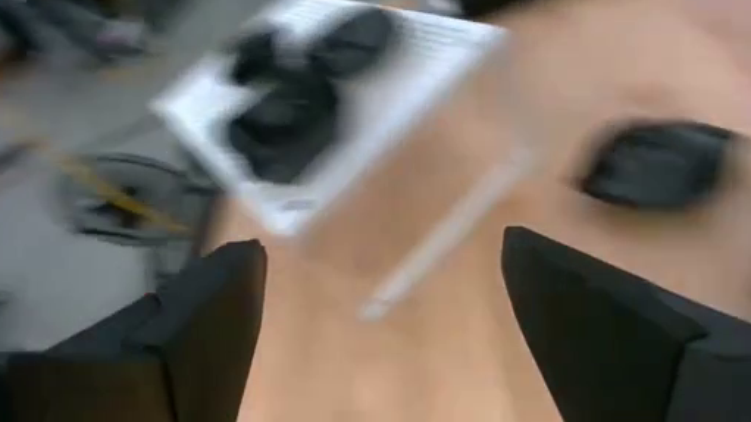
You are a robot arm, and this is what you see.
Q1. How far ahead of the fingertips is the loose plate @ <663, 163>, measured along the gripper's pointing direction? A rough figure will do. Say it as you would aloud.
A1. Twenty-two centimetres

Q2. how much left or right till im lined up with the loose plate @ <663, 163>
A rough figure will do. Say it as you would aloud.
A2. Right: twenty-two centimetres

